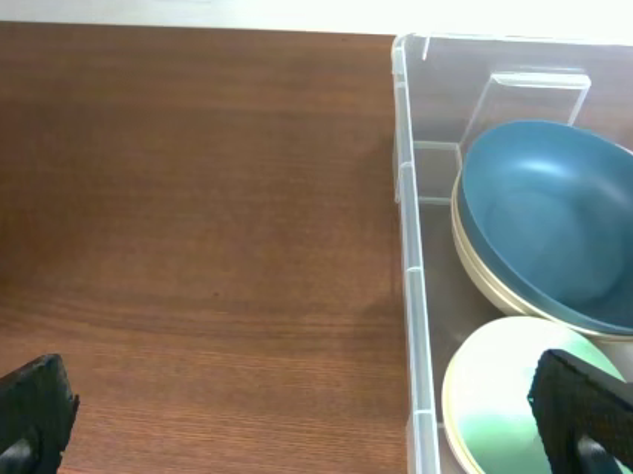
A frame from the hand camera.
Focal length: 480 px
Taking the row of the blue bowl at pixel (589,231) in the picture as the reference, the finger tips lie below it.
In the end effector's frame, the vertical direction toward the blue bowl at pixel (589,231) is down.
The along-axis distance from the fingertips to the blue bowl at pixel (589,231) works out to 30.6 centimetres.
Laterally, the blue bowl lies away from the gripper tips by 25.2 centimetres right.
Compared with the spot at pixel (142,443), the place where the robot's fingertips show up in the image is higher.
